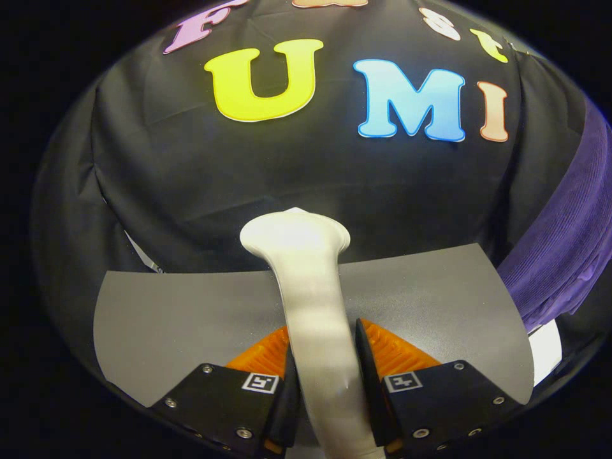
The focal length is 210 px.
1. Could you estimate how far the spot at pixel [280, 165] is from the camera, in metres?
0.548 m.
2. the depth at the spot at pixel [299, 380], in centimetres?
8.9 cm.
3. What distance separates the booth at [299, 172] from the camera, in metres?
0.566 m.
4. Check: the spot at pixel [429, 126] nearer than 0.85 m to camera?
Yep.
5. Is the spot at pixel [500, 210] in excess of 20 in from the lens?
Yep.
